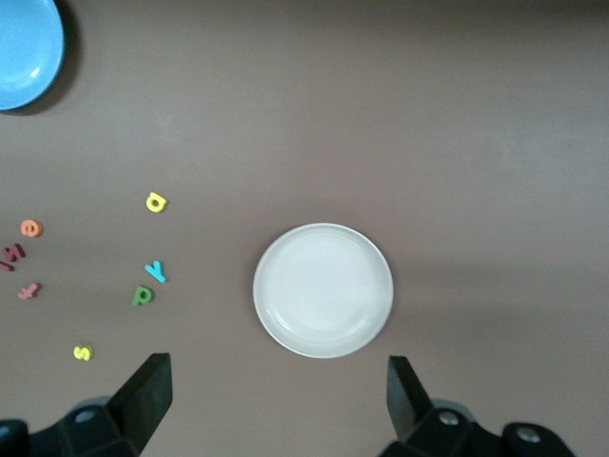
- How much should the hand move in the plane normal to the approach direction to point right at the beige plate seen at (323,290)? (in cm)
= right 3.8, down 7.3
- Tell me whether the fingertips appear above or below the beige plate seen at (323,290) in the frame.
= below
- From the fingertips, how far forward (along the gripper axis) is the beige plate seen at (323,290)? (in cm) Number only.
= 37.3
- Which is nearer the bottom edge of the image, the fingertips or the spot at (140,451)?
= the spot at (140,451)
